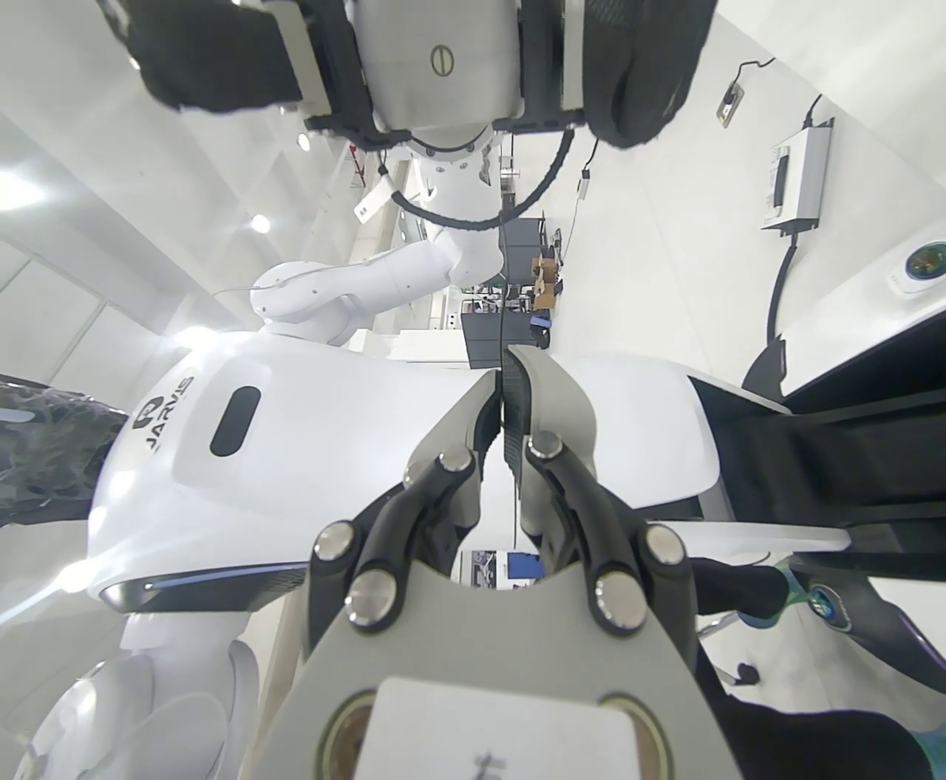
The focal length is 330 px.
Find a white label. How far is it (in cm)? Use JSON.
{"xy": [425, 730], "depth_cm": 4.6}
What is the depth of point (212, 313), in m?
3.932
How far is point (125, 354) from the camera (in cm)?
328.2
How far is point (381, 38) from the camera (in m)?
0.116
